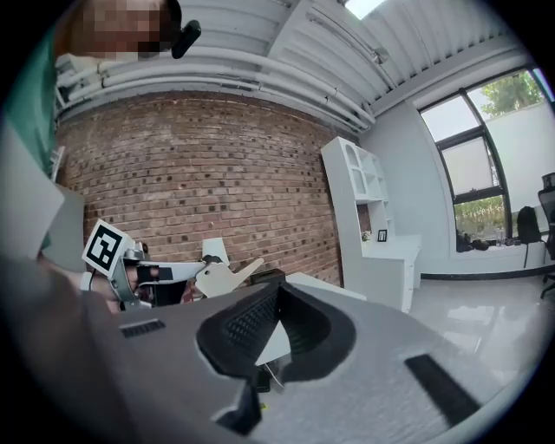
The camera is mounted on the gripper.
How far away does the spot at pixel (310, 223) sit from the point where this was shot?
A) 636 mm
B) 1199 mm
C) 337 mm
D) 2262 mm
B)
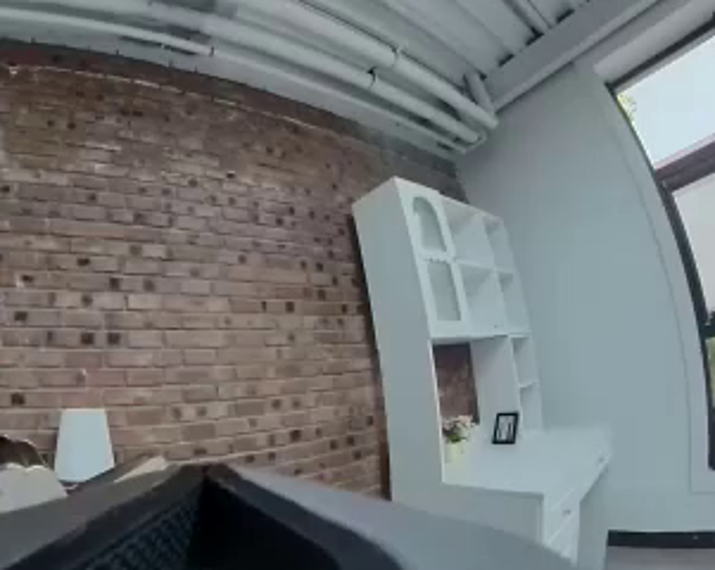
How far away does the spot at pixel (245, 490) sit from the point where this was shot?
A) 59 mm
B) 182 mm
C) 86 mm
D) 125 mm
C)
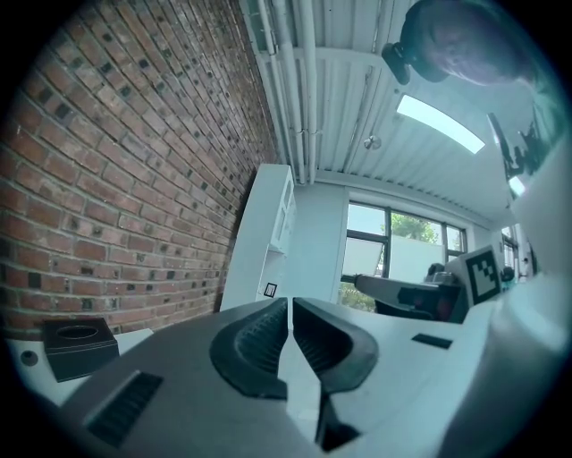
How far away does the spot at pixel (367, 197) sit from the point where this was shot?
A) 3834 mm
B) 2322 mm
B)
